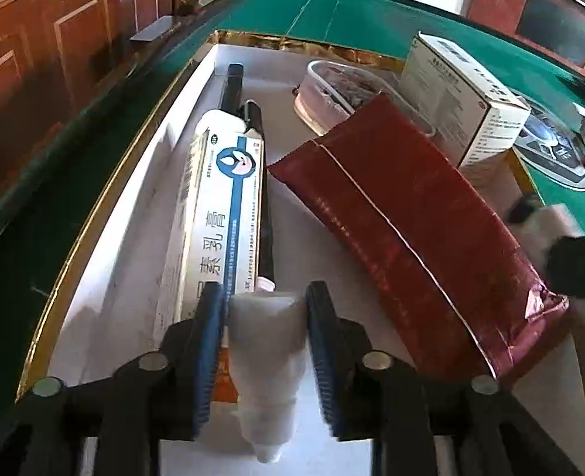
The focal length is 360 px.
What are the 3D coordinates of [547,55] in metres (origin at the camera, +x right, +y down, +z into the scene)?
(0.581, -0.377, 0.576)

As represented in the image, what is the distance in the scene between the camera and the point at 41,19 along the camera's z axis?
2.221ft

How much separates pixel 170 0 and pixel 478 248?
1.51 m

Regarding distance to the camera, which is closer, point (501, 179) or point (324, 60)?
point (501, 179)

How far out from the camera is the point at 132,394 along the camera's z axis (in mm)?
67

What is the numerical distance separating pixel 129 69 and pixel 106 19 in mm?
1083

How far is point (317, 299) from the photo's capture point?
4.30 inches

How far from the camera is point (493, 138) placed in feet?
0.64

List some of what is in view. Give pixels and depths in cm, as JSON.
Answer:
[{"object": "green worktop", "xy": [385, 16], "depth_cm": 48.7}, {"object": "small white bottle", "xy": [268, 361], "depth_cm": 10.7}, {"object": "white gold-rimmed tray", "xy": [127, 215], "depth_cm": 15.6}, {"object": "red pouch", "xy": [414, 238], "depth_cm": 15.9}]

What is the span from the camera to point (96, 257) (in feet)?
0.43

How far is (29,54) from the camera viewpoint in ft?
2.28

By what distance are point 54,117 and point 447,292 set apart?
117.4 centimetres

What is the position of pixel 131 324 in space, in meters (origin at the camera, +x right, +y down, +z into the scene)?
(-0.068, 0.039, 0.141)

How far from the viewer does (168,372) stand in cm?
7.5

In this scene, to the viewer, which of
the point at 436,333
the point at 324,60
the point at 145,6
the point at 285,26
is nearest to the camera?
the point at 436,333

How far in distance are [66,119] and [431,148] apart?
9.72 inches

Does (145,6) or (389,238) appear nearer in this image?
(389,238)

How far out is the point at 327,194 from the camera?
178 mm
